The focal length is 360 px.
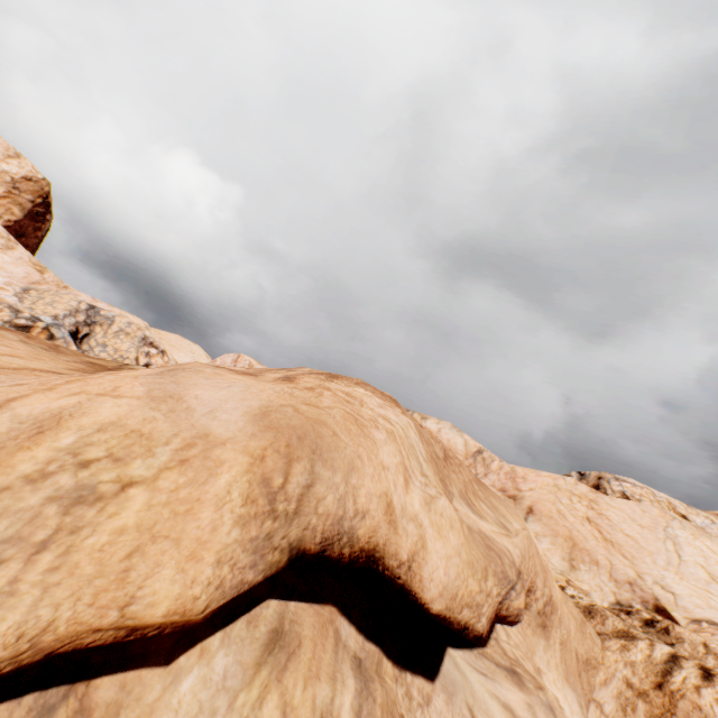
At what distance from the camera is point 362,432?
197 inches

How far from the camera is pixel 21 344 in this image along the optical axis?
5957mm

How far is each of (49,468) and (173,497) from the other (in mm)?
941

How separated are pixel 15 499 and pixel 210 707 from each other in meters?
2.48

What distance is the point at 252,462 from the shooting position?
3.65 meters

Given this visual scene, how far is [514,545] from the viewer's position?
6730 mm

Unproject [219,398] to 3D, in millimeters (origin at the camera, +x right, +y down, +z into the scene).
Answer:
(-1625, 463, 4176)

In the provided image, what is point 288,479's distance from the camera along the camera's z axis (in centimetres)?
376

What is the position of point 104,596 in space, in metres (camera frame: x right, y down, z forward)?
(-1.86, 1.73, 2.62)

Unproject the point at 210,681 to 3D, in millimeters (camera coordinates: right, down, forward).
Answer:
(-1401, 3039, 3383)

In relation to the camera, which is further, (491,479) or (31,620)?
(491,479)

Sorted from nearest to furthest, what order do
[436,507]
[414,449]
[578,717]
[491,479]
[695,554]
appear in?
[436,507]
[414,449]
[578,717]
[695,554]
[491,479]

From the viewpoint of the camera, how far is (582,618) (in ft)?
34.3

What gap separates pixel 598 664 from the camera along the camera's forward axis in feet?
32.7

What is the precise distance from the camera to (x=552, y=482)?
2747 cm

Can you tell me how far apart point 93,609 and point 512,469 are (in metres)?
32.1

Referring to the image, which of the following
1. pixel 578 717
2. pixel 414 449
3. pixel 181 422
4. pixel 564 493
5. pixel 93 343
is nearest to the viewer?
pixel 181 422

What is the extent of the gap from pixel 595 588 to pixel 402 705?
21.1 metres

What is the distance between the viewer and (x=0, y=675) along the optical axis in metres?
2.37

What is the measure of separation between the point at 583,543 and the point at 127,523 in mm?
26894

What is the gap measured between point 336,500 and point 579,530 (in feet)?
83.9

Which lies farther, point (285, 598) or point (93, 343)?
point (93, 343)

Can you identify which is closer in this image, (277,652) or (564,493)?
(277,652)
